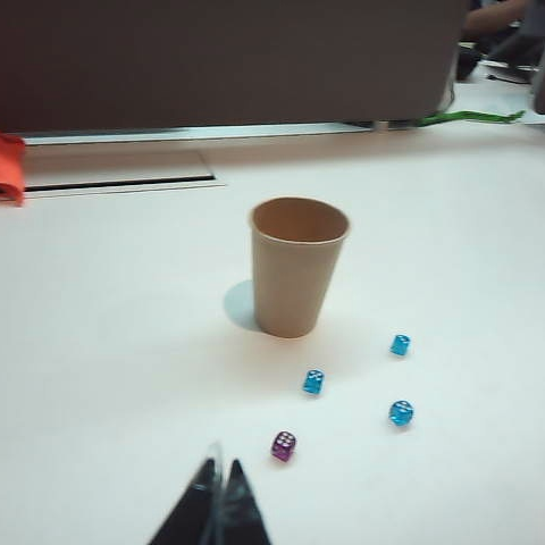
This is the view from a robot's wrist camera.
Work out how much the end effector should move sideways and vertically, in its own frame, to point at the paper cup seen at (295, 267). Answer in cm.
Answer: 2 right, then 9 down
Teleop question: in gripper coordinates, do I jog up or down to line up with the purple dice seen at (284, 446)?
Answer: down
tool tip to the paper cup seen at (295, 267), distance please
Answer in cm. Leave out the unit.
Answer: 27
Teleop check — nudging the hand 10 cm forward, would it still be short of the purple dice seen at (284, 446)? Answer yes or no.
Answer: Yes
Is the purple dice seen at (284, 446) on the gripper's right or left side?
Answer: right
